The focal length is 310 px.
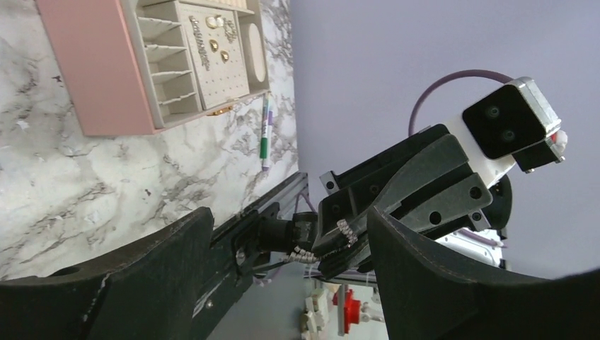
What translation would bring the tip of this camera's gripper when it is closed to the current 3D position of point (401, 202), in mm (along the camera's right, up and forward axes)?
(65, 2, 31)

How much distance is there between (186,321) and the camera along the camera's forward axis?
11.3cm

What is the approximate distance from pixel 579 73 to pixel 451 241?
1.787 feet

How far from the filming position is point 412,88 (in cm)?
74.3

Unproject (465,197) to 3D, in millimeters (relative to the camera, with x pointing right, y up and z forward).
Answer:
(101, -15, 189)

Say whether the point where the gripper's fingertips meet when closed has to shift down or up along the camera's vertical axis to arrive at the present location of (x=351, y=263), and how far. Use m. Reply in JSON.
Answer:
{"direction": "down", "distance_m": 0.025}

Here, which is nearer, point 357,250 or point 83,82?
point 357,250

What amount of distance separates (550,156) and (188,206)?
38.0 cm

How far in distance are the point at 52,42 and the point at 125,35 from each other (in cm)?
7.4

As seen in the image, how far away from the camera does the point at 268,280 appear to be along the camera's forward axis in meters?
0.640

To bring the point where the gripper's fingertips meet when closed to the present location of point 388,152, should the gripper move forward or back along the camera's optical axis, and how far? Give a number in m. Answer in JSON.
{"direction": "forward", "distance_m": 0.068}

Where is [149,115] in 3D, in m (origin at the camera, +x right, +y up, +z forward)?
(-0.120, 0.046, 0.238)

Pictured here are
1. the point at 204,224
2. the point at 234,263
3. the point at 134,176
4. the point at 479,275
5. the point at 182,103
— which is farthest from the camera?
the point at 234,263

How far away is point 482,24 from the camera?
66.7 centimetres

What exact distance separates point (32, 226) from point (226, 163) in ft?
0.908

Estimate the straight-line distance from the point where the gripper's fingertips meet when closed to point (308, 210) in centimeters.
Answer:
77.6

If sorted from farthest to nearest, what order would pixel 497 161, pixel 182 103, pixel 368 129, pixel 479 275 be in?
pixel 368 129, pixel 182 103, pixel 497 161, pixel 479 275

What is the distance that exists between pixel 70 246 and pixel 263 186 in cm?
39.1

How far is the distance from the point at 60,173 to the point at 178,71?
0.129 metres

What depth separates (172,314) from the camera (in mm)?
101

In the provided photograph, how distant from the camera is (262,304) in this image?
631 mm

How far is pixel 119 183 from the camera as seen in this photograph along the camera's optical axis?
30.4 centimetres

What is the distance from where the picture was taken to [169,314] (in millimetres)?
98

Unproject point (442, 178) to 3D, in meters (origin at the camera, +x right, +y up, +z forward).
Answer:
(0.088, -0.003, 0.193)

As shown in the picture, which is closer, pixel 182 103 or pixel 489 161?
pixel 489 161

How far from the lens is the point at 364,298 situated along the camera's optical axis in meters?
1.571
